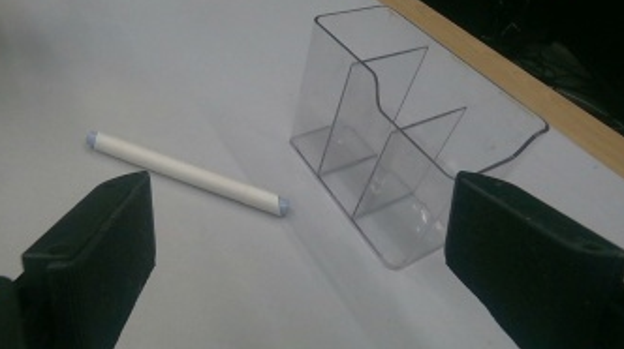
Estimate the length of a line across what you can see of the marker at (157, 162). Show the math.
Real span ≈ 14.7 cm
Edges: (86, 137), (288, 209)
Apparent span = sqrt((288 - 86)^2 + (209 - 137)^2) = 214 px
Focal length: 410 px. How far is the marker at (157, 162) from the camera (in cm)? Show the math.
Depth = focal length * real span / apparent span = 410 * 14.7 / 214 = 28.2 cm
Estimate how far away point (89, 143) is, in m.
0.28
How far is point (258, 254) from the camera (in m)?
0.25
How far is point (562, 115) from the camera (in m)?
0.41
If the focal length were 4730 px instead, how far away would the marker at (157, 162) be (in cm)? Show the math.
Depth = focal length * real span / apparent span = 4730 * 14.7 / 214 = 324.9 cm
